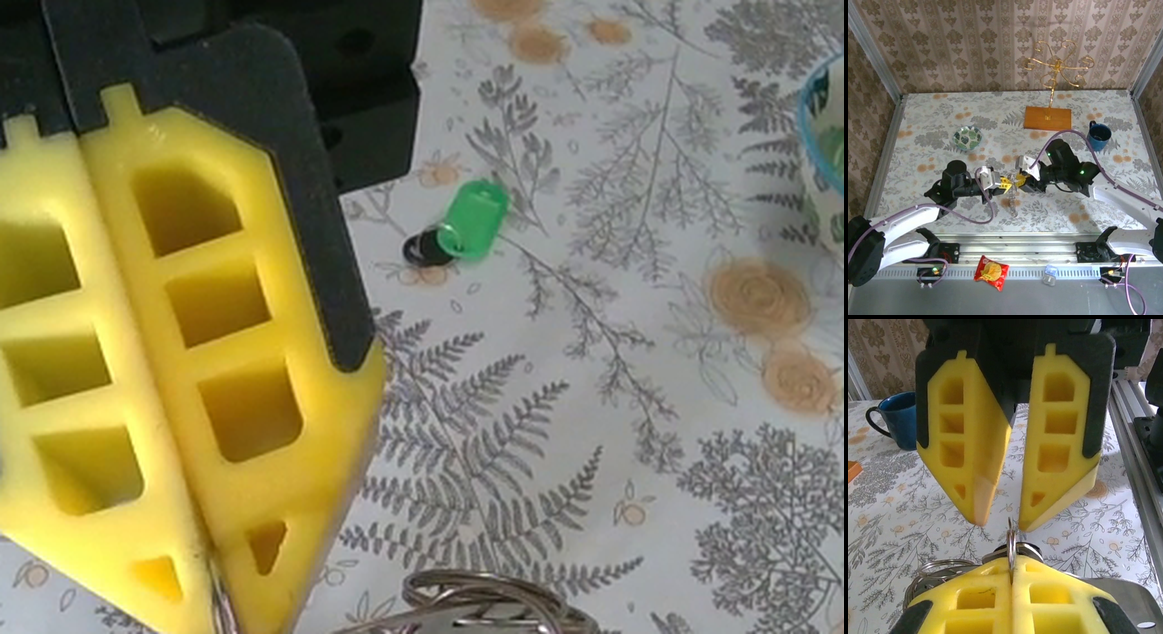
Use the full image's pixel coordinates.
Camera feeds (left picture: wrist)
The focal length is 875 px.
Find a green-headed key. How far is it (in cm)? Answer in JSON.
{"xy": [476, 215], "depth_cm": 36.4}
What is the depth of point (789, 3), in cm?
44.5
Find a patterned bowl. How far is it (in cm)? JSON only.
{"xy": [809, 123], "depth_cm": 32.3}
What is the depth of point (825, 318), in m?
0.34
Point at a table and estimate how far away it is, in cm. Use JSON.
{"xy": [659, 414], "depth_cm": 31.8}
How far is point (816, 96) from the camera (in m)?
0.33
